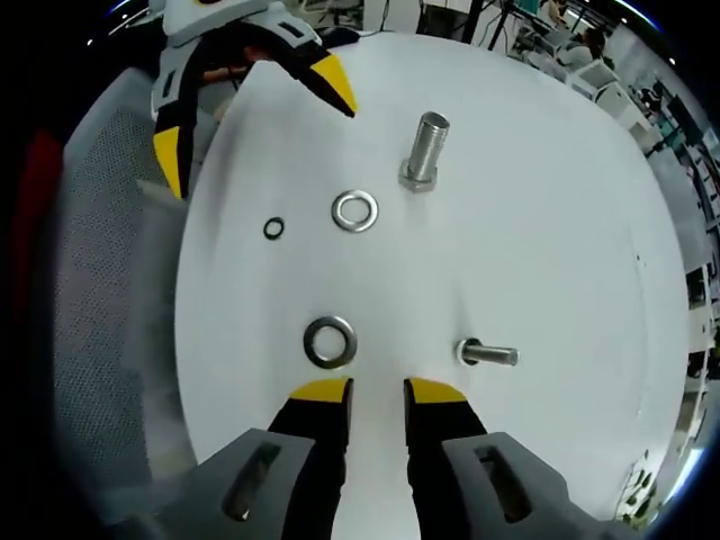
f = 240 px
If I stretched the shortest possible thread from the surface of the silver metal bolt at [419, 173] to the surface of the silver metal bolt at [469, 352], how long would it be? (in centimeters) 11.3
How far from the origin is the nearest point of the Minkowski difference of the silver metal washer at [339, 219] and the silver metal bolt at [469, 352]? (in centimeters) 10.3
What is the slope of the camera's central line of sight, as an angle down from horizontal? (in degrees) 76
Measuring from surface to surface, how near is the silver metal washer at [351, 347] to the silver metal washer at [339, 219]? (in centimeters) 6.0
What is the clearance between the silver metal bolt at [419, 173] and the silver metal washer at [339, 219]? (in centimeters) 2.4
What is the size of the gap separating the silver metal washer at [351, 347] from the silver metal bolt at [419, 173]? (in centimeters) 10.7
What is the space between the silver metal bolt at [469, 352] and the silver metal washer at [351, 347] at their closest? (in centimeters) 6.7
